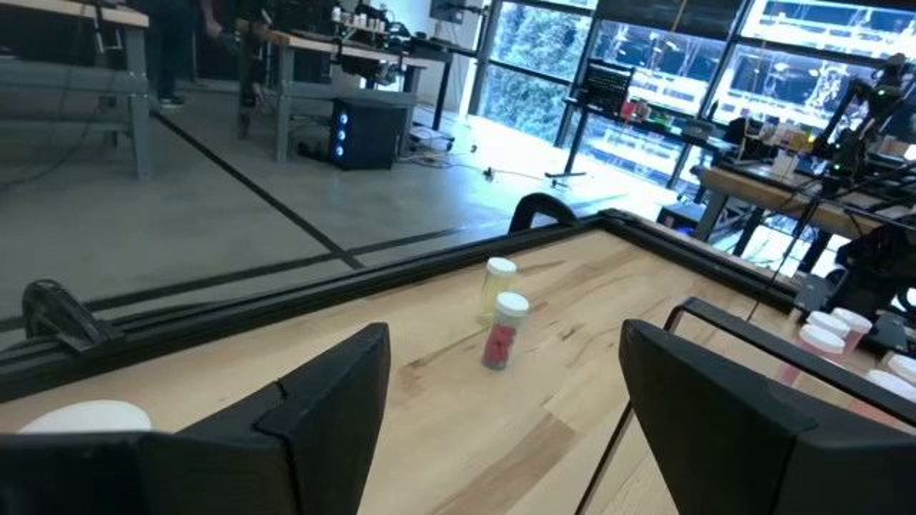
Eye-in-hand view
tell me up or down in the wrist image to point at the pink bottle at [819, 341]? Down
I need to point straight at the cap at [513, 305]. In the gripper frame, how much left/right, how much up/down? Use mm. 29 mm to the right, 104 mm down
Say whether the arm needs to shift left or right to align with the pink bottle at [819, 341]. Right
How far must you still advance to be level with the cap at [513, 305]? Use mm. About 238 mm
